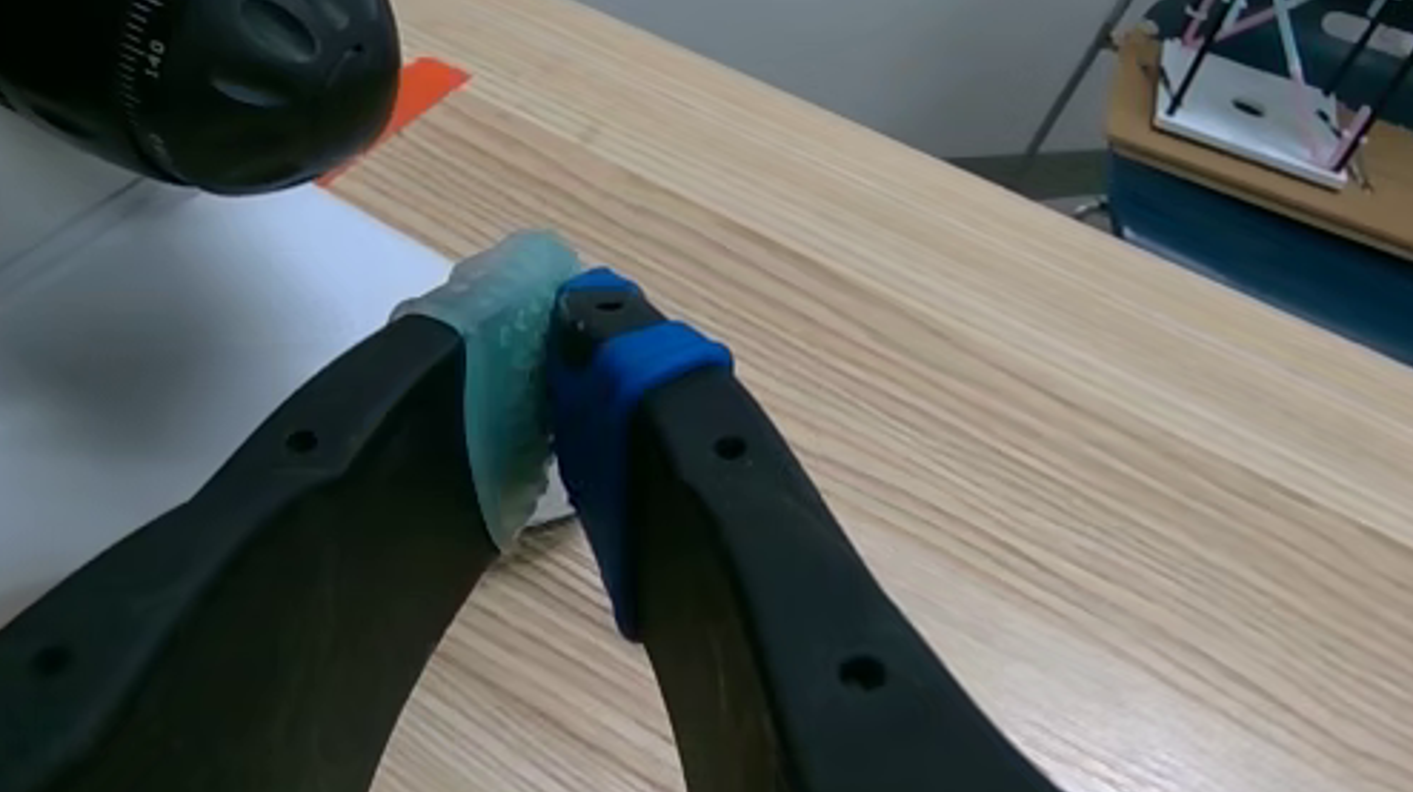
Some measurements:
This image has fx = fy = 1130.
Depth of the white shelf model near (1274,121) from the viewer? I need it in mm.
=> Close to 923 millimeters.
